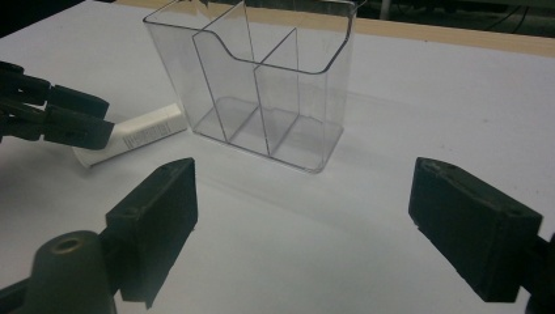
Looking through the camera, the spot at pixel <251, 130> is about 21.4 centimeters away.
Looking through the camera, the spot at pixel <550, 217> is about 17.7 centimeters away.
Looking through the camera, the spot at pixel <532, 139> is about 22.0 centimeters away.
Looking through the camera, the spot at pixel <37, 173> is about 24.7 centimeters away.
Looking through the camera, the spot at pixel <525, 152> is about 21.2 centimeters away.
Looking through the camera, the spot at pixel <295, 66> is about 21.7 centimeters away.
